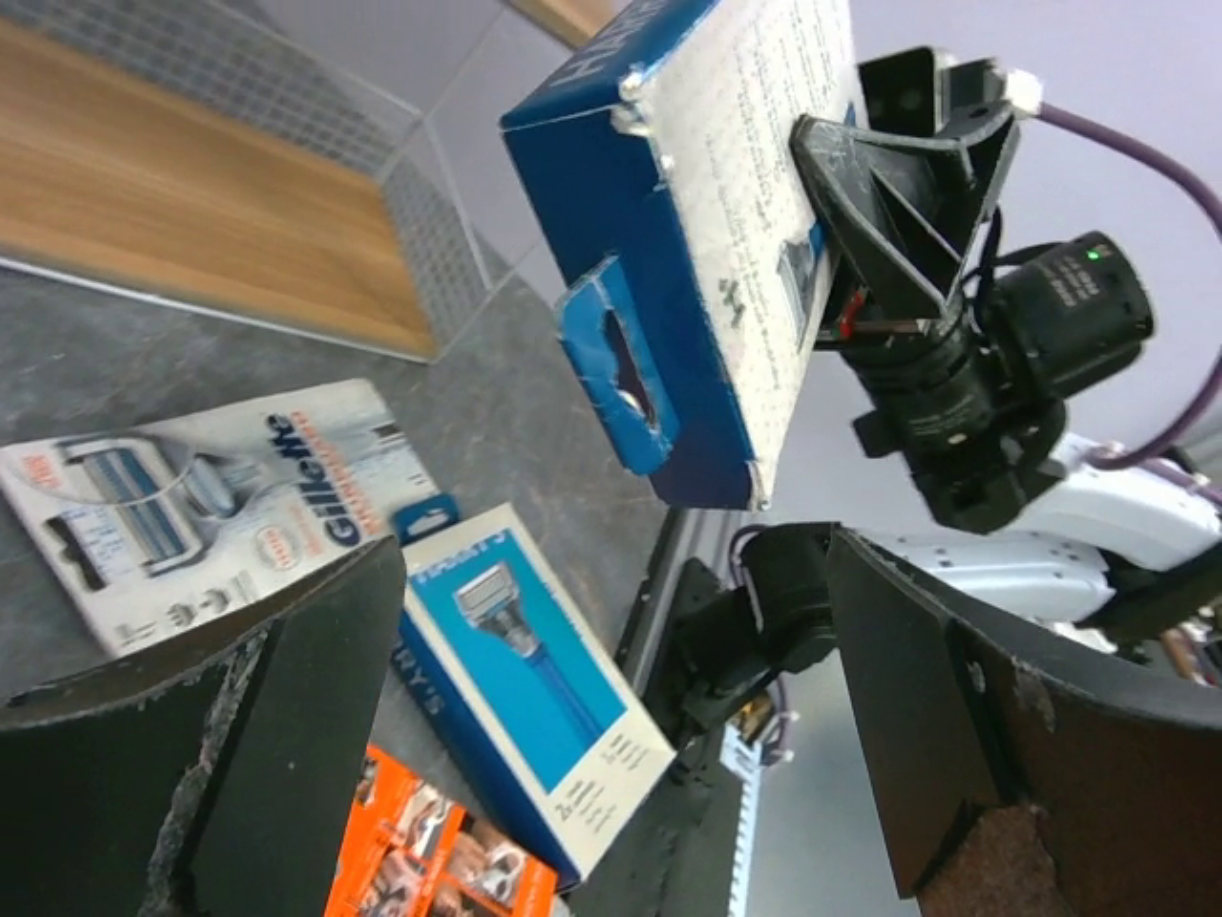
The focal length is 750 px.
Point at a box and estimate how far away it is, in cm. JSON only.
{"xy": [537, 715], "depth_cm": 40.1}
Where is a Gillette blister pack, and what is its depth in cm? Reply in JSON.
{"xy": [180, 520], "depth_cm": 33.2}
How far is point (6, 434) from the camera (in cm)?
32.1
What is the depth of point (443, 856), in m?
0.326
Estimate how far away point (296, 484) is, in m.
0.384
